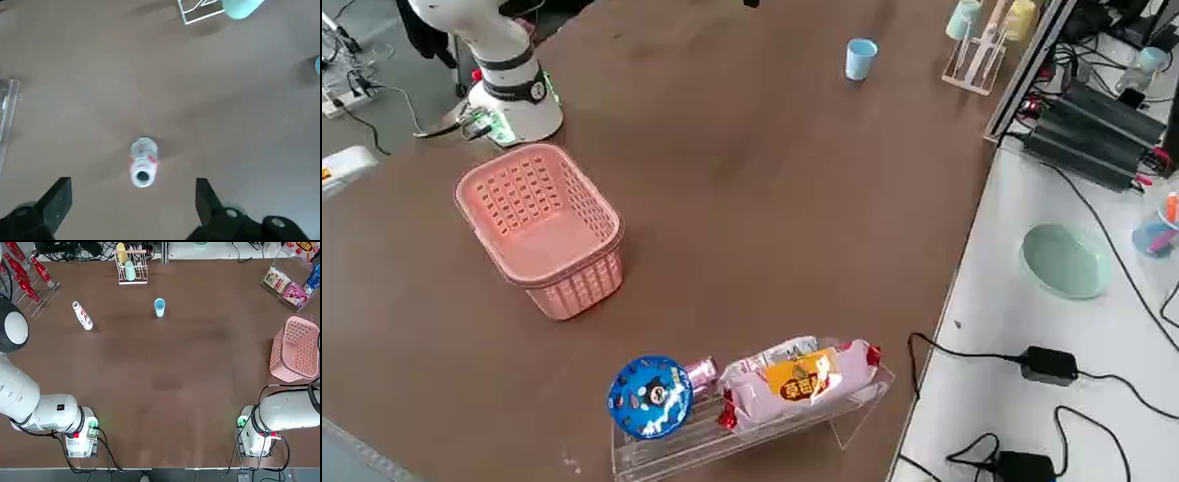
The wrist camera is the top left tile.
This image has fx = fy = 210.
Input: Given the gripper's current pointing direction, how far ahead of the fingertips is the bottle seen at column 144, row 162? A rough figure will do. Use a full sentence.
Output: The bottle seen at column 144, row 162 lies ahead of the gripper tips, along the gripper axis, by 10 inches.
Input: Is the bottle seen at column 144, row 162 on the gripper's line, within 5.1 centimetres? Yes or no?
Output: no
